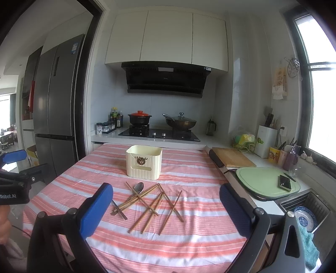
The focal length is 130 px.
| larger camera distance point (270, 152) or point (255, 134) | Point (255, 134). |
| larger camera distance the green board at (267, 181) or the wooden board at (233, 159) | The wooden board. |
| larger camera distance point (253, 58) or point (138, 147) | Point (253, 58). |
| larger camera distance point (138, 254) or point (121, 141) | Point (121, 141). |
